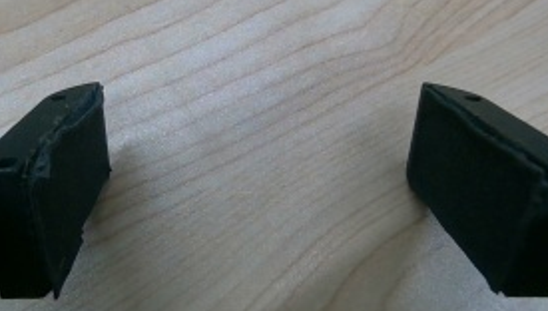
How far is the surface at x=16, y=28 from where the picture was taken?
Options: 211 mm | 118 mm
118 mm
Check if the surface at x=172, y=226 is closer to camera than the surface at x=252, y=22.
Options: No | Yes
Yes
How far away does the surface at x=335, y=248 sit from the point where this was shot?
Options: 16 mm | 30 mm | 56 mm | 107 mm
107 mm
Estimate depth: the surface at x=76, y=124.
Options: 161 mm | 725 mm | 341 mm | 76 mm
76 mm
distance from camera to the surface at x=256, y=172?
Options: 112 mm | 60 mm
112 mm
